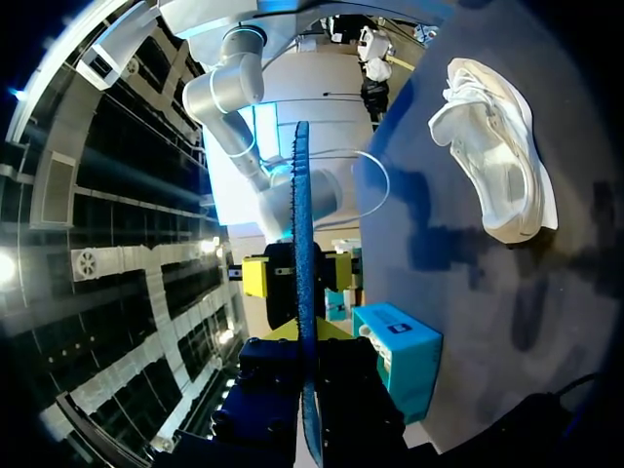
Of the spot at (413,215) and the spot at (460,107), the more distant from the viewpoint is the spot at (413,215).
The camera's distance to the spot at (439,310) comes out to 39.4 cm.
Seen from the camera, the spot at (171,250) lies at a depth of 409.9 cm.
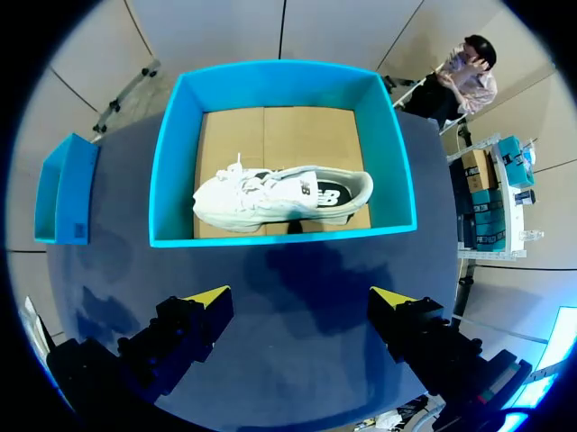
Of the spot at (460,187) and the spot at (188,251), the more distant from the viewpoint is the spot at (460,187).
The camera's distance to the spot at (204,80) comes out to 24.3 cm.
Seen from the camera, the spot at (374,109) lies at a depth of 30.4 cm.
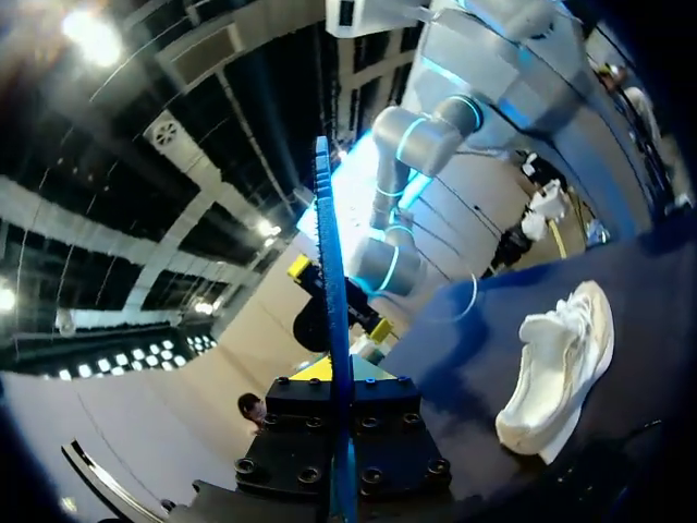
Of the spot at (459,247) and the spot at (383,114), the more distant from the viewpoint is the spot at (459,247).
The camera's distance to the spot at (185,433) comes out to 105.5 cm.
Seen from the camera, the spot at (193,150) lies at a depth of 297.7 cm.
